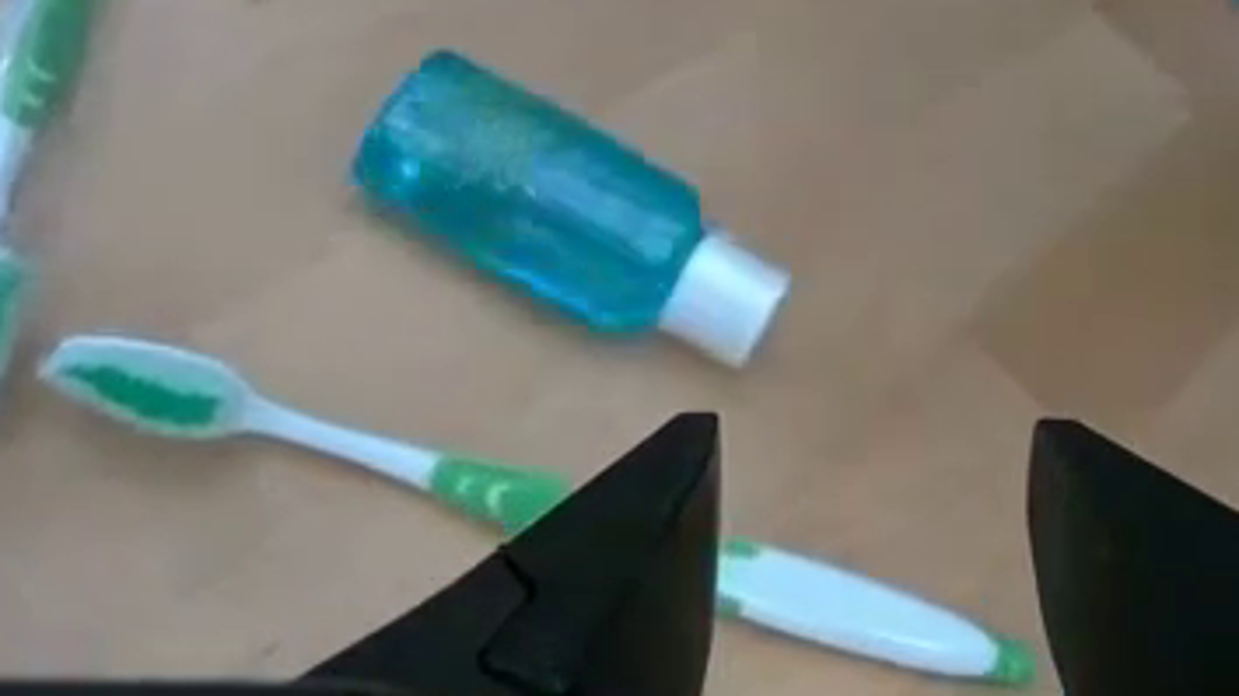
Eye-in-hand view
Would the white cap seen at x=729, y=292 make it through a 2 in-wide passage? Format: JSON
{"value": true}
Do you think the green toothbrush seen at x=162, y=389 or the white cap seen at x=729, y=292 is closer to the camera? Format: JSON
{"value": "green toothbrush"}
